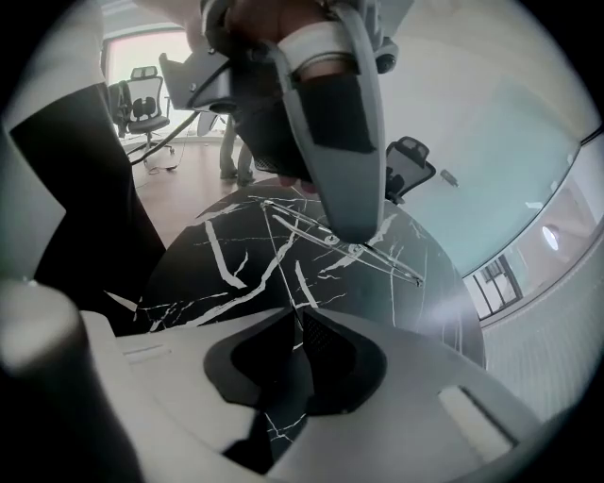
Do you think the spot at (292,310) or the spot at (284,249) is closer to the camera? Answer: the spot at (292,310)
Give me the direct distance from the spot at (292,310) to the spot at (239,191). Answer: about 20.7 centimetres
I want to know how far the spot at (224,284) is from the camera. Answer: about 12.6 centimetres
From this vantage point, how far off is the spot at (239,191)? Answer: about 21.9 centimetres
